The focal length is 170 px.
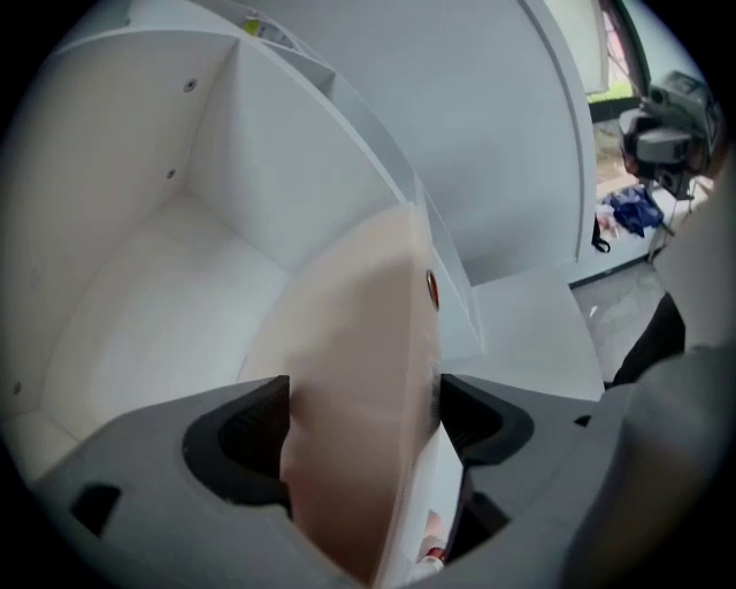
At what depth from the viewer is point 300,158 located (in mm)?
139

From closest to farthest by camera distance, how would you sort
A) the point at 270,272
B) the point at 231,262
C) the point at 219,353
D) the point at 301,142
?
the point at 301,142 < the point at 219,353 < the point at 231,262 < the point at 270,272

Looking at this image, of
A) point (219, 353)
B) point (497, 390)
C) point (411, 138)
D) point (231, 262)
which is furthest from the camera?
point (411, 138)

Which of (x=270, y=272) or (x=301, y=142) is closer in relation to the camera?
(x=301, y=142)

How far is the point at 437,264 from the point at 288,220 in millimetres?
210

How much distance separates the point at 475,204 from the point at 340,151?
735 mm

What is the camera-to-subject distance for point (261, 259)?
0.817 ft

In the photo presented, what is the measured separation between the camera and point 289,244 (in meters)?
0.230

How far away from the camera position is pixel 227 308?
0.643 feet

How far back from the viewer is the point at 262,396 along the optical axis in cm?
7.1

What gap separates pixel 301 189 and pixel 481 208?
0.773 meters

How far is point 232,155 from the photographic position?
0.438 ft

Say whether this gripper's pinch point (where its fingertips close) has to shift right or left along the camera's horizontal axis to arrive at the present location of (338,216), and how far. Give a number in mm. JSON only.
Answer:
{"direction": "left", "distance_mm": 42}

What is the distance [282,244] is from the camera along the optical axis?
0.760ft

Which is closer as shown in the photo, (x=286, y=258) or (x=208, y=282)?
(x=208, y=282)

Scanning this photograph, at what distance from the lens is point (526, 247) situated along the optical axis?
2.312 ft

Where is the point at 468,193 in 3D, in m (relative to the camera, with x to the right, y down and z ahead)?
(0.416, -0.413, 0.604)

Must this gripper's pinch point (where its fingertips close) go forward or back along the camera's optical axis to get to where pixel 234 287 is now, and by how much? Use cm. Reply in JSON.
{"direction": "forward", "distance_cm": 9.9}

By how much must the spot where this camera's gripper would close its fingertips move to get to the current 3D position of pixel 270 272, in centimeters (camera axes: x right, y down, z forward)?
(-16.4, -8.8, 14.7)

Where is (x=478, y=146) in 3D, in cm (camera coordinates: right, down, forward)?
(41.6, -55.2, 46.9)

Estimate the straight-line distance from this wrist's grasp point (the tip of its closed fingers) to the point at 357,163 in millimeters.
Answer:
178

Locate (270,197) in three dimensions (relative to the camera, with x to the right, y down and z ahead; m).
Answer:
(-0.116, -0.114, 0.175)

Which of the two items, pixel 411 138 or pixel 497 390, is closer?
pixel 497 390

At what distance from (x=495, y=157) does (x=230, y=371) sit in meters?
0.962

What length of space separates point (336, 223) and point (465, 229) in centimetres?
75.5

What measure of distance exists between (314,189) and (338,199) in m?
0.028

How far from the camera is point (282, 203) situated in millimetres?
181
